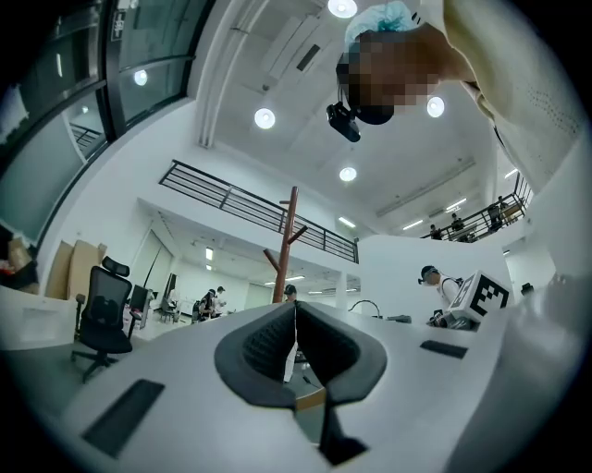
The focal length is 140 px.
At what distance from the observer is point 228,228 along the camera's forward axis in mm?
2993

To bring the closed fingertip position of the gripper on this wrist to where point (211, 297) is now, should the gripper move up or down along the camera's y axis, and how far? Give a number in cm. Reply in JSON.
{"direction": "down", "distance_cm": 157.1}

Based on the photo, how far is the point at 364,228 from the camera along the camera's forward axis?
628.4 cm

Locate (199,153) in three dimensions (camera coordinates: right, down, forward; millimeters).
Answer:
(-2836, -2388, 3350)

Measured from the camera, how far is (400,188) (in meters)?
4.95

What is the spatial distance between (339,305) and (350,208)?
4.05 m

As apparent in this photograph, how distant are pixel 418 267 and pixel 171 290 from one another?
30.283ft

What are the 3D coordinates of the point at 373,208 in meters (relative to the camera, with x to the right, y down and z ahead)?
(3.786, -1.232, 6.174)

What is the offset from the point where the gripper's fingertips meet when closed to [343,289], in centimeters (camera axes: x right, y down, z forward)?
(146.3, 163.4, 380.5)

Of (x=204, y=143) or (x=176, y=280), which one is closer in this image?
(x=204, y=143)

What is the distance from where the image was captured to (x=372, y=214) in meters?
6.48

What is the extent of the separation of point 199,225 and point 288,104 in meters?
4.21

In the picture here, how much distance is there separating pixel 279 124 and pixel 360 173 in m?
3.38

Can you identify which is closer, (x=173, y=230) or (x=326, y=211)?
(x=173, y=230)

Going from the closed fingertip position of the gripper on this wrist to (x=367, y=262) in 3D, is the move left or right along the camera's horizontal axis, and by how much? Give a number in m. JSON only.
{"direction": "right", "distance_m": 2.482}

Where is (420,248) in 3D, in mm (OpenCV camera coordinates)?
(3373, 410, 3000)

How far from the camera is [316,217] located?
5067 mm

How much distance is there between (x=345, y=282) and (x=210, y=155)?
5.70 meters

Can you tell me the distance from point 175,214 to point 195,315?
8.007 feet

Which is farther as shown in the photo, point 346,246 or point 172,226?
point 346,246

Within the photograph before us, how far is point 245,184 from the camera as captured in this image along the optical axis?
387.8cm

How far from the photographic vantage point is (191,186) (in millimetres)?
2929

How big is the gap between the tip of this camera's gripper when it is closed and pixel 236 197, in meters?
3.90

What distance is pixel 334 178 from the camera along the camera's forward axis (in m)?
5.28

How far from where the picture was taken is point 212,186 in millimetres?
3235
